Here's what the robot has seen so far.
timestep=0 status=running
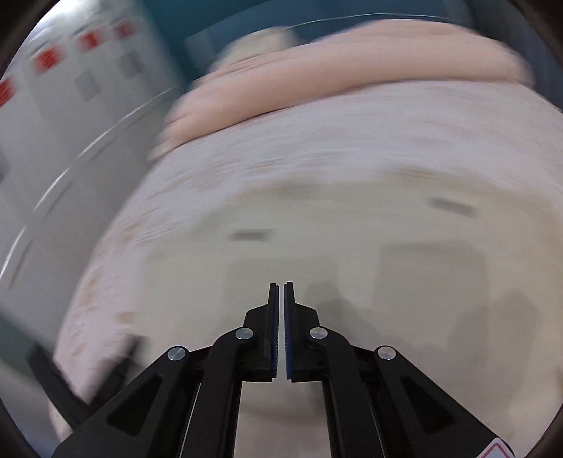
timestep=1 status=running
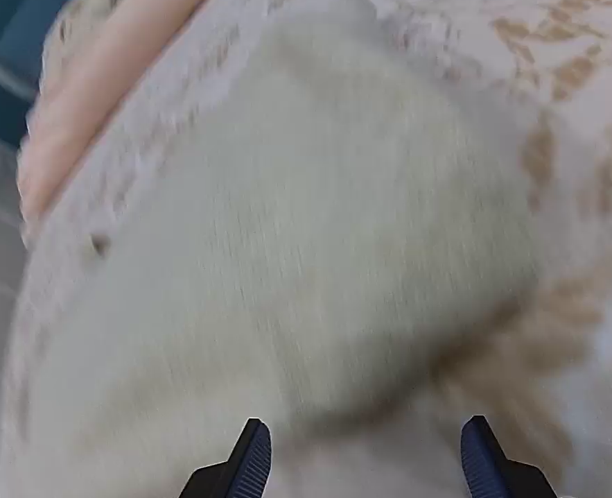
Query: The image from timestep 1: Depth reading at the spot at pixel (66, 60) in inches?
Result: Around 48.1 in.
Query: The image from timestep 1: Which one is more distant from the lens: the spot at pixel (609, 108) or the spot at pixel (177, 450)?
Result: I think the spot at pixel (177, 450).
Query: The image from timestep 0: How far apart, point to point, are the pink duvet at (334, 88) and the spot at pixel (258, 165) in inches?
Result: approx 14.9 in
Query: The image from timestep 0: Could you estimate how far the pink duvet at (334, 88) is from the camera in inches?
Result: Looks like 19.6 in.
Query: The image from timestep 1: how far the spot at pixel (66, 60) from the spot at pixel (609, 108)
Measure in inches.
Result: Just about 62.3 in.
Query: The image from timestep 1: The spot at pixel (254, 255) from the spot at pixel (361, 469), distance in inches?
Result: ~4.2 in
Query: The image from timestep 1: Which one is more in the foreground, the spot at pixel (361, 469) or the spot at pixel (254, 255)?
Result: Looks like the spot at pixel (361, 469).
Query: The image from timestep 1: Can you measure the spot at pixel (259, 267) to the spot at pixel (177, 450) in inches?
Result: That's roughly 3.8 in.
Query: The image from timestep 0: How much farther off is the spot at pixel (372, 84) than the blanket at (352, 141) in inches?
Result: By about 6.7 in.
